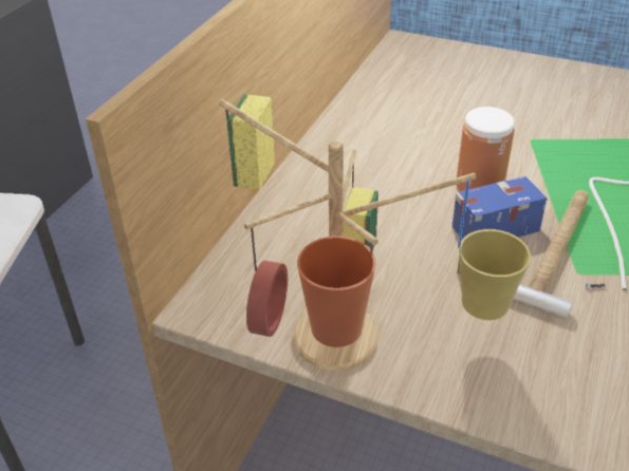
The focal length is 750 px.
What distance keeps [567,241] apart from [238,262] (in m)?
0.53

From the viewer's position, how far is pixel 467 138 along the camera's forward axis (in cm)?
126.9

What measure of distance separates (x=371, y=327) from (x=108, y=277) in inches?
47.86

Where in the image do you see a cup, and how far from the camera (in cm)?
(492, 260), 103.8 cm

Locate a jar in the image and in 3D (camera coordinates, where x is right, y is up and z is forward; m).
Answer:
(485, 147), at (0.287, 0.148, 1.255)

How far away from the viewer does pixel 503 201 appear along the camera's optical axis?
3.974 feet

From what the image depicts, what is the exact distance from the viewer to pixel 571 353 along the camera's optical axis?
1.07 metres

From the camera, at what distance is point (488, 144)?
4.101 feet

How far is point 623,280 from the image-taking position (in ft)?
3.82

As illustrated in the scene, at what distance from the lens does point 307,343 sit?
1.07 meters

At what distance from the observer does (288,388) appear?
5.923ft

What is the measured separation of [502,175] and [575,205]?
13.0cm

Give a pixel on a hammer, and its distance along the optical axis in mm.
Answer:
(551, 262), 1170 mm

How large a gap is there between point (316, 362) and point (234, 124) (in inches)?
13.79

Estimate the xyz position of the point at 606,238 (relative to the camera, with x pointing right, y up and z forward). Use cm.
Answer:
(48.3, -0.4, 124.8)

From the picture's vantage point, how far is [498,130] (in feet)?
4.07

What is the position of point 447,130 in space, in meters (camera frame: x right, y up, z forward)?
(0.267, 0.211, 1.503)
